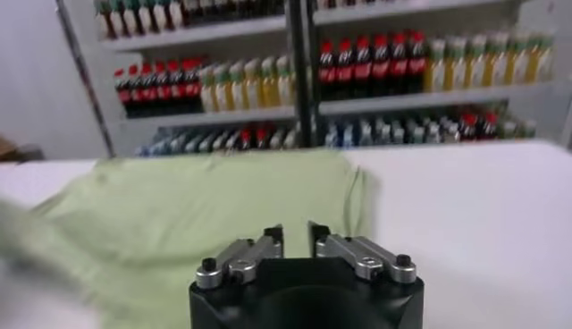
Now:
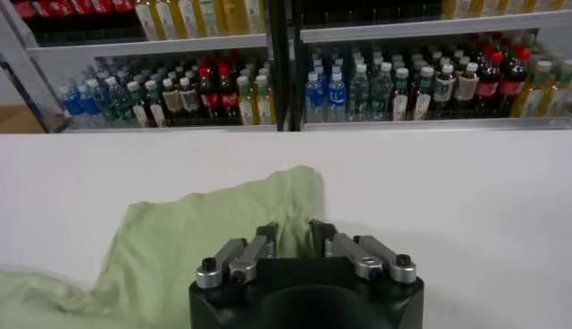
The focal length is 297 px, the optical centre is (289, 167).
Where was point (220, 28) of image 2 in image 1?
[259, 104]
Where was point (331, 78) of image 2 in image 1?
[343, 139]
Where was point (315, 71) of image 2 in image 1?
[331, 135]
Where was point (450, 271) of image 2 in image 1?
[389, 187]
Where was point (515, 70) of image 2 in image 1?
[488, 129]
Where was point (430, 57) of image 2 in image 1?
[421, 122]
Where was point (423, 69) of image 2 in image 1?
[415, 131]
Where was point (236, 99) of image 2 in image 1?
hidden
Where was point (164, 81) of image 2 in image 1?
[214, 142]
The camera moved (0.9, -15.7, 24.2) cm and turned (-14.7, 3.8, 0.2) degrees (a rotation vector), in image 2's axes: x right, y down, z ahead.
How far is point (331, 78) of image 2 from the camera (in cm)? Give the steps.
Match in image 1: (343, 139)
Lens distortion: small
Without the rotation = (343, 139) rotated by (14.7, -3.8, -0.2) degrees = (325, 59)
Shift in y = 59 - 78 = -19 px
Pixels from centre = 59 - 167 = -108 px
Depth = (focal length × move down - pixels from centre × move ahead) / shift = (297 × (-15.7) - (-108) × 24.2) / (-19) = (-4662.9 - (-2613.6)) / (-19) = -2049.3 / (-19) = 107.9 cm
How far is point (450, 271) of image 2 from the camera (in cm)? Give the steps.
Match in image 1: (389, 187)
Lens distortion: small
Without the rotation = (389, 187) rotated by (14.7, -3.8, -0.2) degrees = (369, 110)
Shift in y = 110 - 271 = -161 px
Pixels from centre = 110 - 167 = -57 px
Depth = (focal length × move down - pixels from centre × move ahead) / shift = (297 × (-15.7) - (-57) × 24.2) / (-161) = (-4662.9 - (-1379.4)) / (-161) = -3283.5 / (-161) = 20.4 cm
